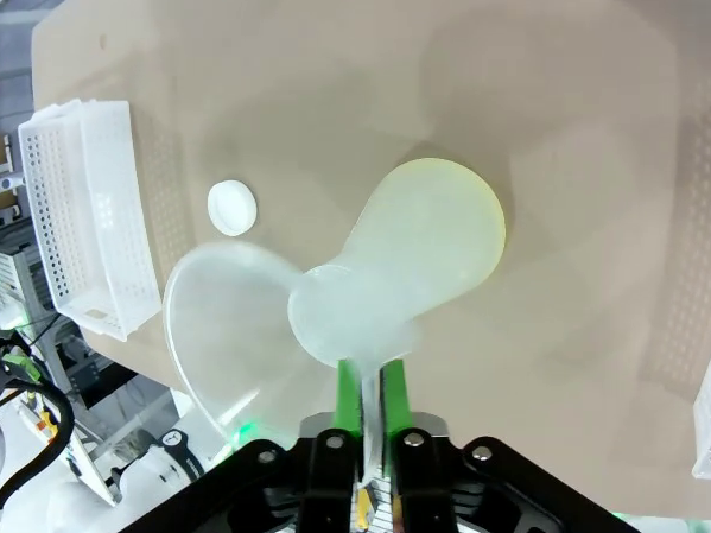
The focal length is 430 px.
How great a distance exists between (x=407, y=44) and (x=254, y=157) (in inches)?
6.73

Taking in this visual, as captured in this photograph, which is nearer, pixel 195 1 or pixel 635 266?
pixel 635 266

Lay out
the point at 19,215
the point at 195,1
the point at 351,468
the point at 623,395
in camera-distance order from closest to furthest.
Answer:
1. the point at 351,468
2. the point at 623,395
3. the point at 195,1
4. the point at 19,215

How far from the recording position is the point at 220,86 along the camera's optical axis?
1.206 ft

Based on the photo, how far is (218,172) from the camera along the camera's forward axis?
0.40 meters

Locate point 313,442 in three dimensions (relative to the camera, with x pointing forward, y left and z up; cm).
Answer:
(10.1, 1.0, -4.3)

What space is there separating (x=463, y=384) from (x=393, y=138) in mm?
214

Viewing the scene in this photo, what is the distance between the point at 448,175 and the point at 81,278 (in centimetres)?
57.1

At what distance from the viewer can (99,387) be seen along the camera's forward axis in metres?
1.99

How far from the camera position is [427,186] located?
281 mm

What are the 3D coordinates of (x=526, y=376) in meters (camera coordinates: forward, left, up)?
(0.330, -0.141, -0.091)

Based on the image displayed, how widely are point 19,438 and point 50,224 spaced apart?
90.70 inches

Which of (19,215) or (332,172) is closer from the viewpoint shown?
(332,172)

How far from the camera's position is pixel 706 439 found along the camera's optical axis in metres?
0.21

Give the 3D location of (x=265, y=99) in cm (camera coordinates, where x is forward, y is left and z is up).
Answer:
(35.1, 7.8, 14.6)

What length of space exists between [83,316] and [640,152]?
0.65m

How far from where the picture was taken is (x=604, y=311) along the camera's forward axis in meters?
0.28

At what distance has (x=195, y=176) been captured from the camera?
41.8 cm

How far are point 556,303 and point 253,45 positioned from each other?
329mm

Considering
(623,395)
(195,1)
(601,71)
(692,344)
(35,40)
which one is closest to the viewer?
(601,71)

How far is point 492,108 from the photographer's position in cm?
27.6

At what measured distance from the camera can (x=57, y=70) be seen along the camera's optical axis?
483 mm

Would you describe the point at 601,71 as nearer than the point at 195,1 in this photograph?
Yes
